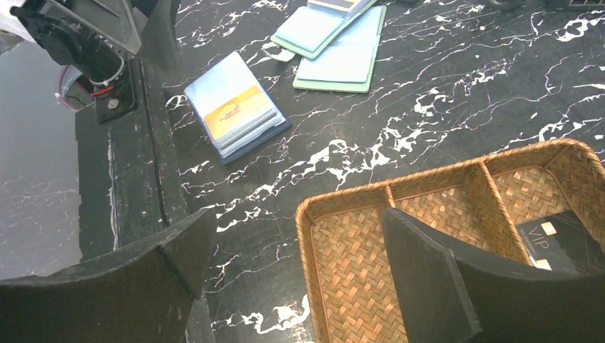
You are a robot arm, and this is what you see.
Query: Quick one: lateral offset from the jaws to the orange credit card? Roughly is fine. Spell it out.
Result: left seven centimetres
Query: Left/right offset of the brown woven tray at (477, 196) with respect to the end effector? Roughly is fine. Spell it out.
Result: right seventeen centimetres
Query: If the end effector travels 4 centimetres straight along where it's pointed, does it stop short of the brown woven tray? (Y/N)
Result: Y
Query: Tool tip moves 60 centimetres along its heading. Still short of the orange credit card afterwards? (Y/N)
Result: N
